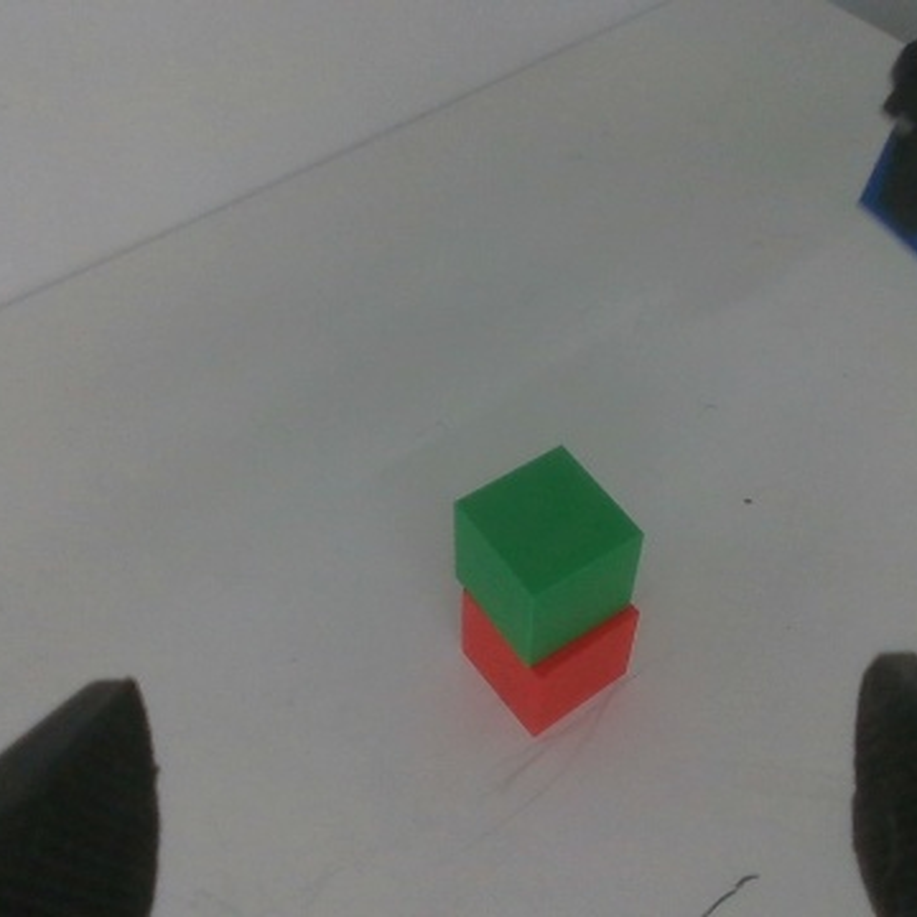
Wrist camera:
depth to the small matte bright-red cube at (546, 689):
44.6 centimeters
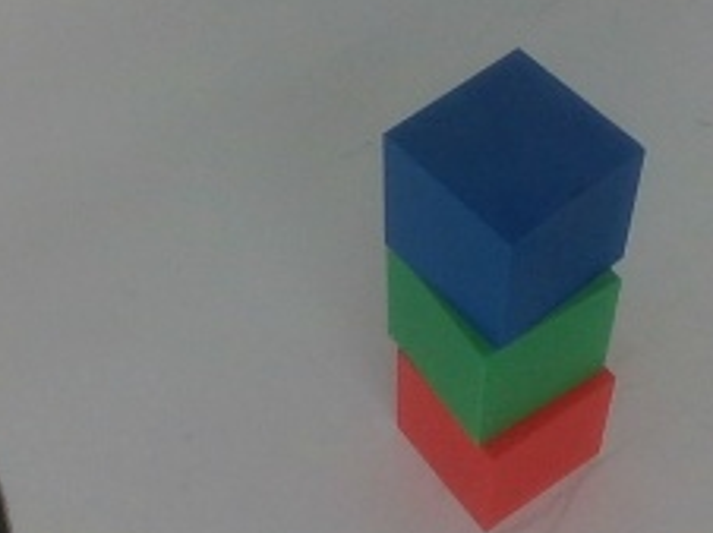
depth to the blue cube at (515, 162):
36.8 centimeters
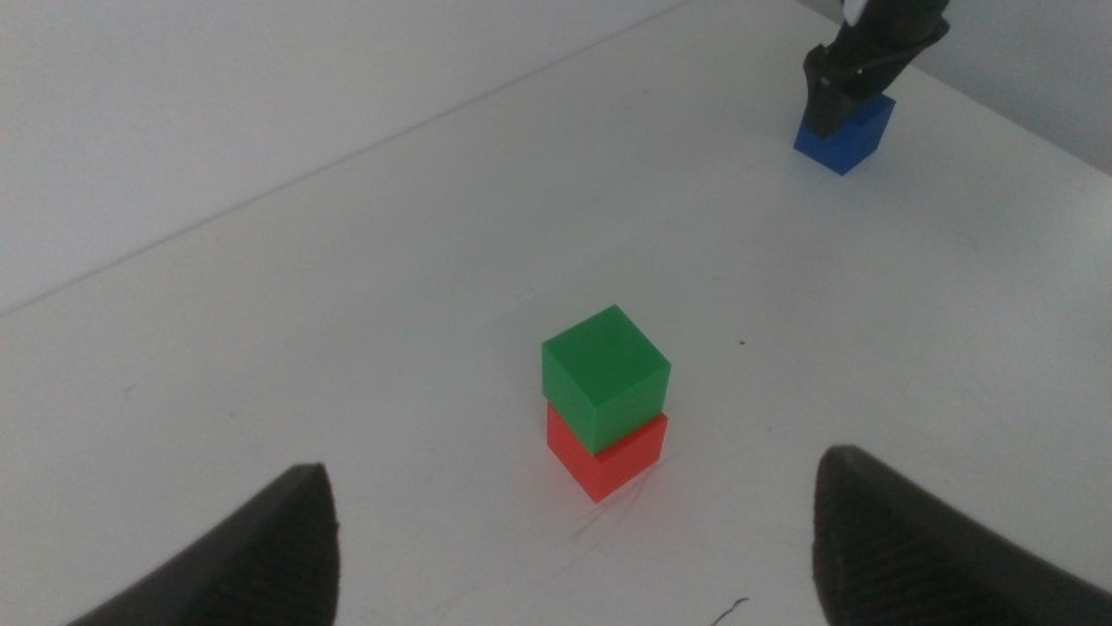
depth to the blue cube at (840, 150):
63.8 centimeters
